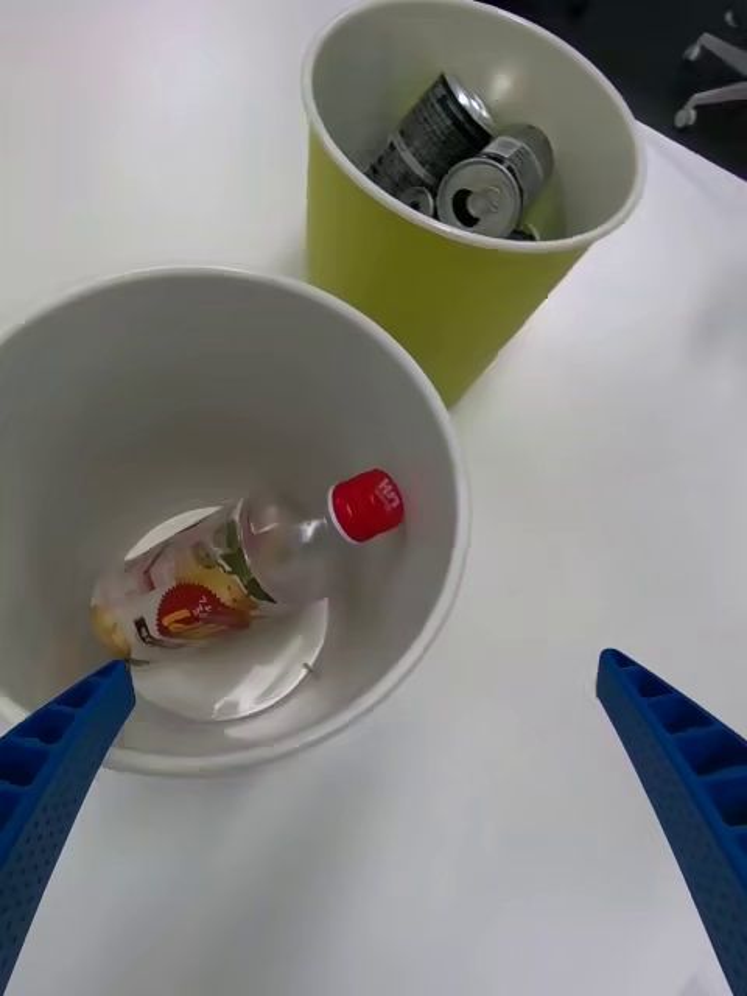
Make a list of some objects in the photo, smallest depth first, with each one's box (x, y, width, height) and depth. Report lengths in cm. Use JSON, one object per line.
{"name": "clear plastic bottle", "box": [90, 470, 315, 191], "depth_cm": 30.8}
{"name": "white bucket", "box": [0, 269, 468, 506], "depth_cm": 32.4}
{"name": "yellow-green bucket", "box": [303, 0, 341, 403], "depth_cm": 35.8}

